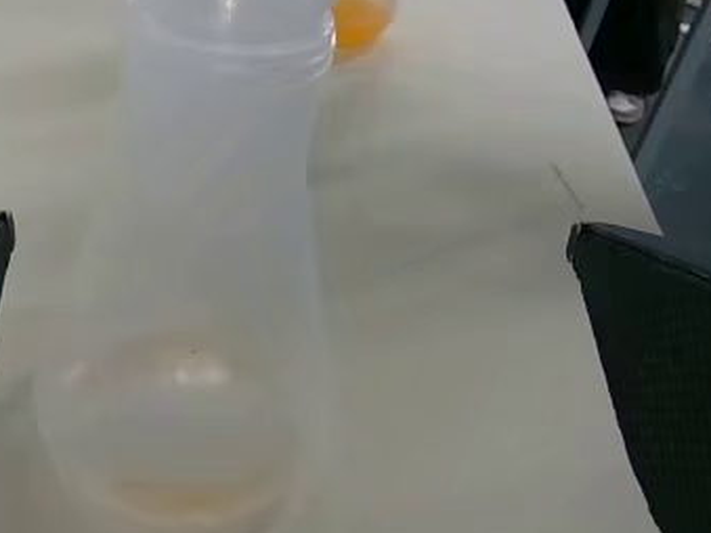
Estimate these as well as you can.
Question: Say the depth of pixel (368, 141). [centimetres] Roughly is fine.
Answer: 40 centimetres

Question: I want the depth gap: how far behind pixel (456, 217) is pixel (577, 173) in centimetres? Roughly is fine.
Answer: 6 centimetres

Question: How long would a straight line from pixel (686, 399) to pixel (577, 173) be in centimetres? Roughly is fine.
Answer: 36 centimetres

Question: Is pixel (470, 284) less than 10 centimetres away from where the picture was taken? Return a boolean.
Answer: False

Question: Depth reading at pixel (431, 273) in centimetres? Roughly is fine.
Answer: 32 centimetres

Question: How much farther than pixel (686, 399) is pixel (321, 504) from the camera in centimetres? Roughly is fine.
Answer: 15 centimetres

